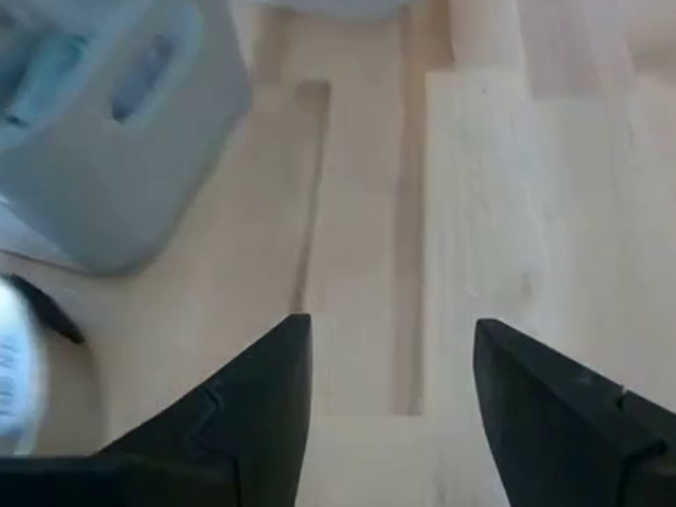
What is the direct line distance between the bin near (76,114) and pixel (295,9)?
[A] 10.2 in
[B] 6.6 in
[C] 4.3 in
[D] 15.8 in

B

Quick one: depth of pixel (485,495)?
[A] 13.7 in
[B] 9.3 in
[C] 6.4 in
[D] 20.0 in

C

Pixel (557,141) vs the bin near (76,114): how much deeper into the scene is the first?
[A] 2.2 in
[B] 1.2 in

A

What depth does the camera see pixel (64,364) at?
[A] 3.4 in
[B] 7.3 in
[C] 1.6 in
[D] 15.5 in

B

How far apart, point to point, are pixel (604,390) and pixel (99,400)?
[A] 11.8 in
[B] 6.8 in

B

